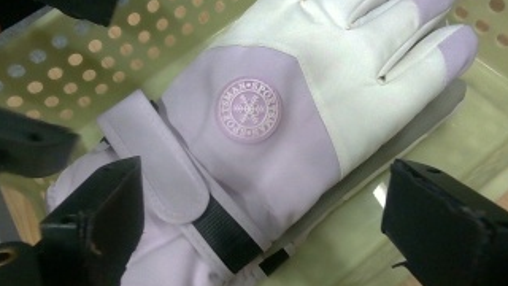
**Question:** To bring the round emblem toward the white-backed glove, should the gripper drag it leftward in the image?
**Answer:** No

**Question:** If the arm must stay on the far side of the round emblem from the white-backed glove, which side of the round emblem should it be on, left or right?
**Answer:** Left

